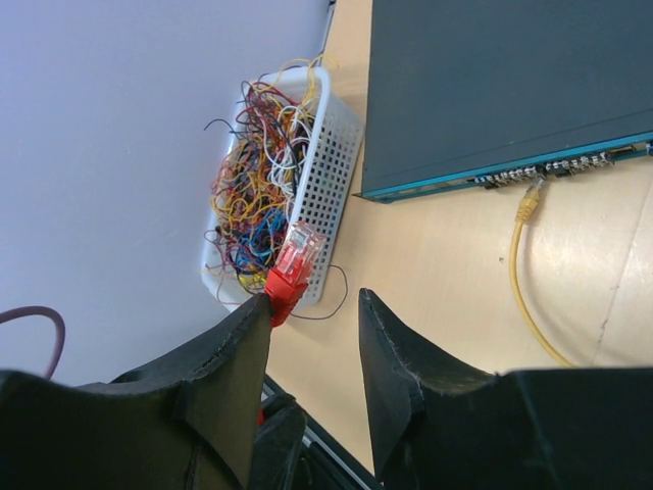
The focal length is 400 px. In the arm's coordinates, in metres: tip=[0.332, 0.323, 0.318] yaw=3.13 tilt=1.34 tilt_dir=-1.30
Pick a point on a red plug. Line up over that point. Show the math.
Red plug: pixel (287, 283)
Spot straight below the gripper: (314, 300)
Gap right in the picture ≈ -0.002 m
Gap up in the picture ≈ 0.005 m
Picture right, in the arm's axes = (cos(yaw), sin(yaw)) = (cos(3.13), sin(3.13)) = (-1.000, 0.012)
Picture up, in the arm's axes = (-sin(yaw), cos(yaw)) = (-0.012, -1.000)
Move = gap right × picture right + gap up × picture up = -0.002 × (-1.000, 0.012) + 0.005 × (-0.012, -1.000) = (0.002, -0.005) m
New position = tip + move = (0.332, 0.323) + (0.002, -0.005) = (0.334, 0.318) m
Length of the move = √(0.002² + (-0.005)²) = 0.005 m
Lined up before moving (within 0.02 m)? 0.005 < 0.02, so yes
